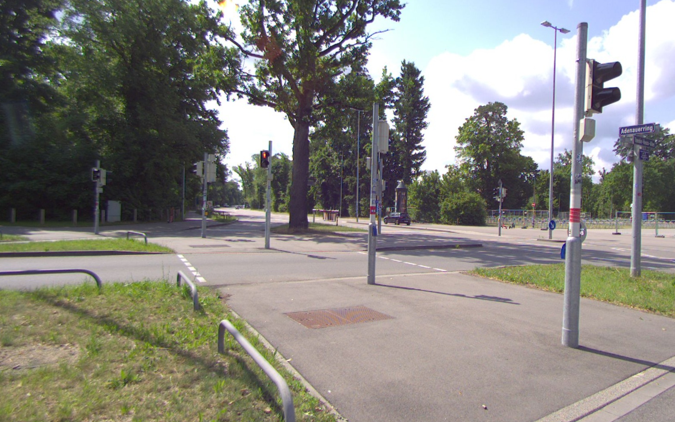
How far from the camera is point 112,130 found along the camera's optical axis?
1361 inches

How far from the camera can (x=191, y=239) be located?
15.7m

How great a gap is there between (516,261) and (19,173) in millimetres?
30103

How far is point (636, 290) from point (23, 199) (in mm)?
32228

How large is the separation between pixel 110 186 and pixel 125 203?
153 centimetres

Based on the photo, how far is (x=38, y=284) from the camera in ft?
21.8

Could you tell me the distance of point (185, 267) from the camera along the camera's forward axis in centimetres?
953

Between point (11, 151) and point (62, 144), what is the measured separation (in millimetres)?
3597

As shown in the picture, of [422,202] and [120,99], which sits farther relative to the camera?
[422,202]

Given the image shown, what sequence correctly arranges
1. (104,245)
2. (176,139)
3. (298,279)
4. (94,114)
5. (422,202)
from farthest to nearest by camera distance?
(422,202)
(176,139)
(94,114)
(104,245)
(298,279)

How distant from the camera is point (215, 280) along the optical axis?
324 inches

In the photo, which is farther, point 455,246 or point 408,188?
point 408,188

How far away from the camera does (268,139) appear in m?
14.2

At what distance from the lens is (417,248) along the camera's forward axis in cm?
1525

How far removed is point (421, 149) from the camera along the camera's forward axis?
218 ft

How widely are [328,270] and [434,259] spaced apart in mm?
3713

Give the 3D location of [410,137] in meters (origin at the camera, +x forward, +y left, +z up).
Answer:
(65.35, -11.49, 11.08)

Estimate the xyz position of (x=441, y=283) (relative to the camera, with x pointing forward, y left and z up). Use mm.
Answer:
(8032, -2009, -1353)

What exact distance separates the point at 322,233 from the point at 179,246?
8.18m

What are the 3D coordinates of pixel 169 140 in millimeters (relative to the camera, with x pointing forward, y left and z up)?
(32284, 12311, 5031)

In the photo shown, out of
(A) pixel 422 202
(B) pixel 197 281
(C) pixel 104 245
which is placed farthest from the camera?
(A) pixel 422 202

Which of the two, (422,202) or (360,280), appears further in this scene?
(422,202)

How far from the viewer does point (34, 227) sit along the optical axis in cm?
2140
